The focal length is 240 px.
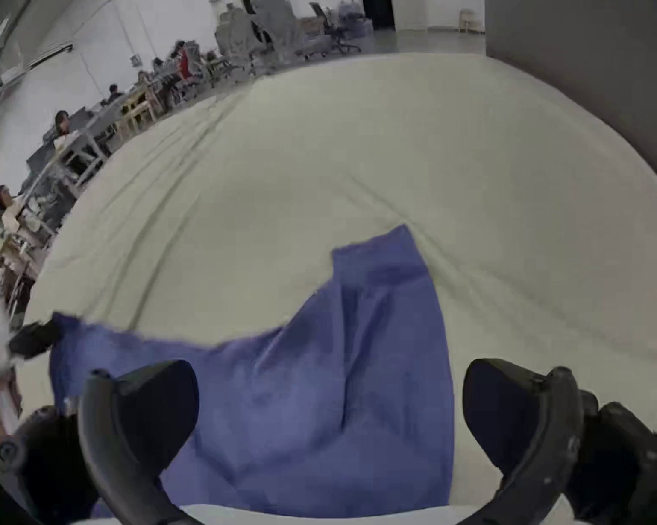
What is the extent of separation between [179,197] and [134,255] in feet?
0.440

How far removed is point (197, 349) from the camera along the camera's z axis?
0.763 feet

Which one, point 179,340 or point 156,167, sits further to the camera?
point 156,167

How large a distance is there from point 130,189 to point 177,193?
0.246 metres

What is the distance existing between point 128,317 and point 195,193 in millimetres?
238

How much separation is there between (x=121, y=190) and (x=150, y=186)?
0.568ft

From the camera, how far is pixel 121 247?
1.173 feet

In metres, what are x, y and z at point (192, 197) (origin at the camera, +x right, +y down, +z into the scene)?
(-0.240, -0.110, 0.372)

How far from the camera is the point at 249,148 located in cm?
41.3

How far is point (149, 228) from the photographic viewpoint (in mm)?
361

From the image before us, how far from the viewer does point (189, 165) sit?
17.27 inches

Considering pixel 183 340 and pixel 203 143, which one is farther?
pixel 203 143

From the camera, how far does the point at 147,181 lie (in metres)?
0.465

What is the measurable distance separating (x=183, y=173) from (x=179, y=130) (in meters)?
0.330

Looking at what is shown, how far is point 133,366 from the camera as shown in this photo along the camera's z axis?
23.3cm

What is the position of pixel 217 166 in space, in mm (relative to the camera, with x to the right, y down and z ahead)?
(-213, -180, 407)

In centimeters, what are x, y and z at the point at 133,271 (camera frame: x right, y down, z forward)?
(-32.1, 2.1, 31.6)

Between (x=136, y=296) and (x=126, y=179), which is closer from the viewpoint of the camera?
(x=136, y=296)

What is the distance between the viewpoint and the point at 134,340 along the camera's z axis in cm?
25.2

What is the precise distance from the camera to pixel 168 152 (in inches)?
20.53

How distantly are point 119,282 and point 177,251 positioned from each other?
0.466 feet
